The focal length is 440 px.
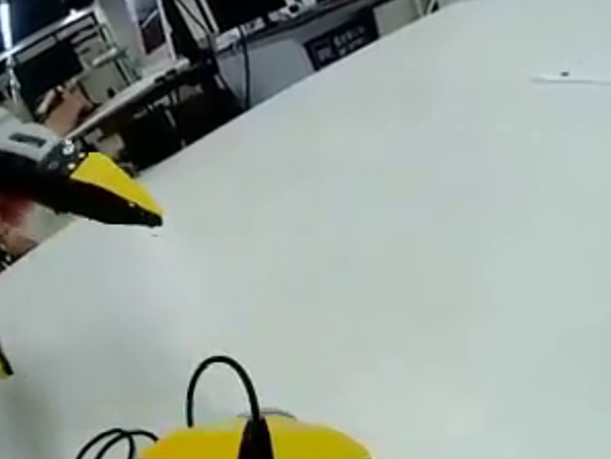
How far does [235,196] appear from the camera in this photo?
0.403 metres

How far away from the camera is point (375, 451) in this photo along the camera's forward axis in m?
0.147

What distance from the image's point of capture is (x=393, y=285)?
0.224m

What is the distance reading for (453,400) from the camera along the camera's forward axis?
0.154 m

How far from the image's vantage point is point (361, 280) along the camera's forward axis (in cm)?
23.8

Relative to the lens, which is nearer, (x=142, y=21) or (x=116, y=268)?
(x=116, y=268)

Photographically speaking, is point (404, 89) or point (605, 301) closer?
point (605, 301)

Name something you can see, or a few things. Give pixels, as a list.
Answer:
- ring [221, 383]

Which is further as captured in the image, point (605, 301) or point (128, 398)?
point (128, 398)

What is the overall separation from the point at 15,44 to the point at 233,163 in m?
5.306

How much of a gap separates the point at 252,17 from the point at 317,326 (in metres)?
2.684

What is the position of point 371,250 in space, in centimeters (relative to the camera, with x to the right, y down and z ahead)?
(3.9, 1.2, 25.8)

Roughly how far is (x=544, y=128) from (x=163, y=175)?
465mm

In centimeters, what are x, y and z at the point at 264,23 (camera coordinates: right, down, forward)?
(-23.1, -131.2, 255.4)

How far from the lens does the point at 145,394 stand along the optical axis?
0.215 m

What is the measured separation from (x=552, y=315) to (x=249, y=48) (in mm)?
2221

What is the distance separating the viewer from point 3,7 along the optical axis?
3.445 meters

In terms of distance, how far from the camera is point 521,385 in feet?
0.479
